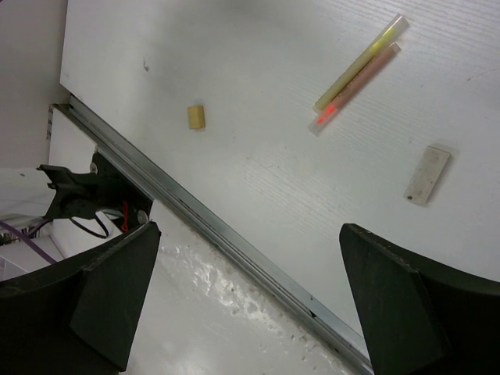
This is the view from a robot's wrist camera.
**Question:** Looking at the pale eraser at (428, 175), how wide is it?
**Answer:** 21 mm

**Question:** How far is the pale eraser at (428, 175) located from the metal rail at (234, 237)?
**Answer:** 272 mm

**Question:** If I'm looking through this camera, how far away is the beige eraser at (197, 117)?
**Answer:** 443 mm

